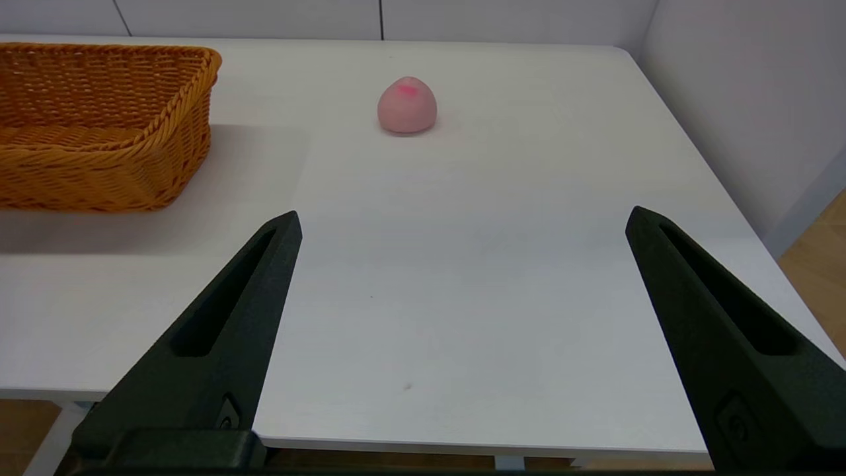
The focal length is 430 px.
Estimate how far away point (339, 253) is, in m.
0.344
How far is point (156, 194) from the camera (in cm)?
37.2
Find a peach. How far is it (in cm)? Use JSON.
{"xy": [408, 106], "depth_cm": 44.9}
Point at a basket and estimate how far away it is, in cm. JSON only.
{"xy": [99, 125], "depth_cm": 47.3}
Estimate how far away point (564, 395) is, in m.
0.260
